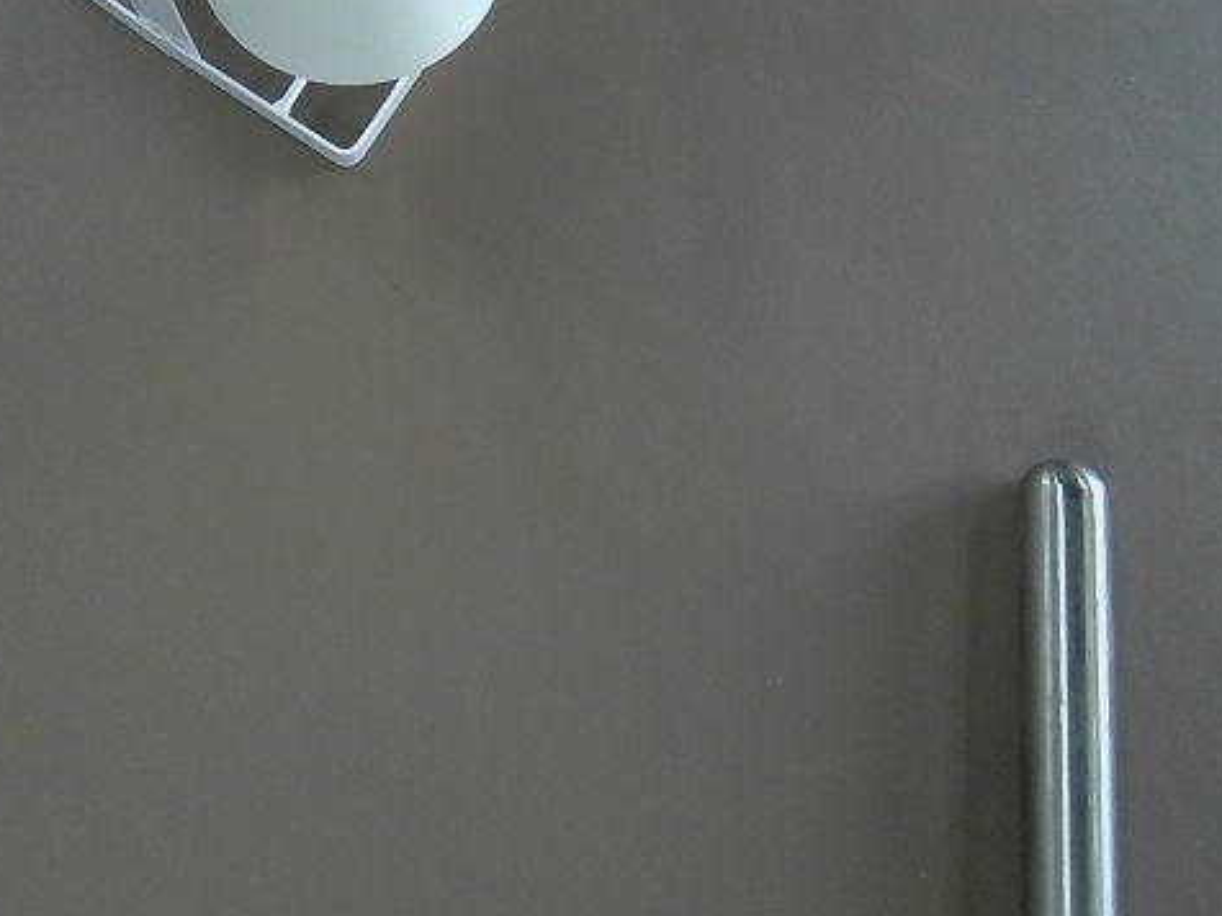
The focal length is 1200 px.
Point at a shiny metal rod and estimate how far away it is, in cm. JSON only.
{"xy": [1063, 495], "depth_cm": 34.7}
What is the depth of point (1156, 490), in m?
0.36
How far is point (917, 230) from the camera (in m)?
0.37
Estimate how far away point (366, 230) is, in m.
0.37
